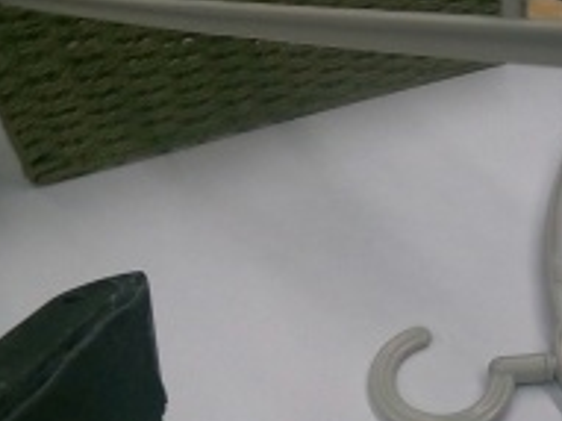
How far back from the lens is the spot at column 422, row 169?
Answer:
Depth: 415 mm.
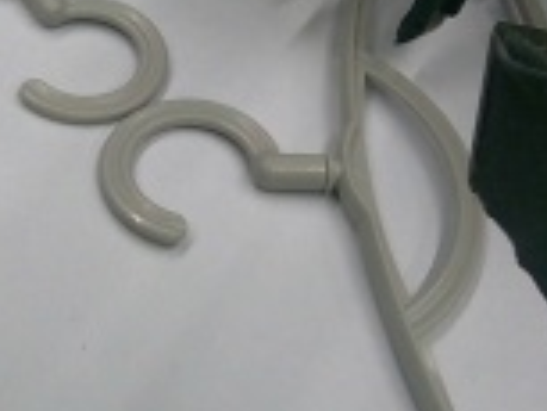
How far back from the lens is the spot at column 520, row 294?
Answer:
Depth: 280 mm.
